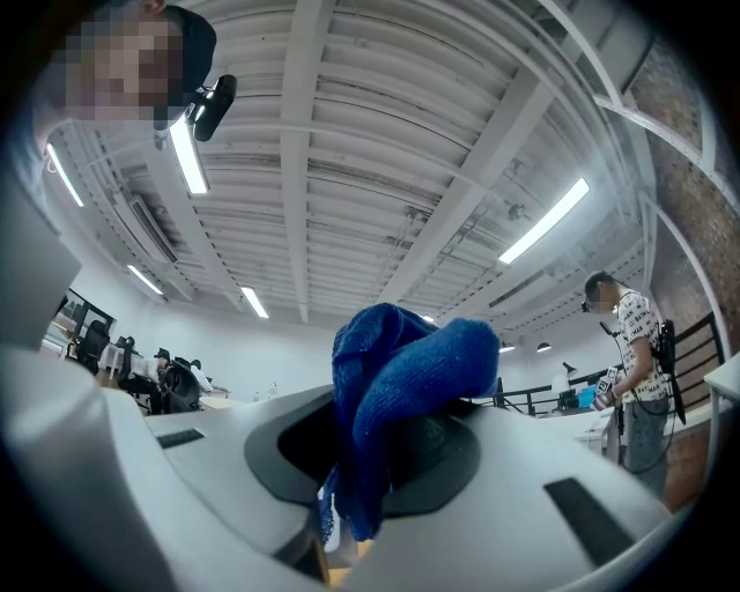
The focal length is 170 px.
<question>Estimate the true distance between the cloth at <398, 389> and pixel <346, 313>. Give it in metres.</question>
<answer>4.023</answer>
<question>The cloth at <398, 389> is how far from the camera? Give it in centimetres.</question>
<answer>6.6</answer>
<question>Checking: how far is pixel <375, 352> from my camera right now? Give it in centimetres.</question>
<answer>8.2</answer>
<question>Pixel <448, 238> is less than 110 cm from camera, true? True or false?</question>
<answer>False</answer>
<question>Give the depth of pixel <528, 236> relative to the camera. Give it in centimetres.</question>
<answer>127.0</answer>
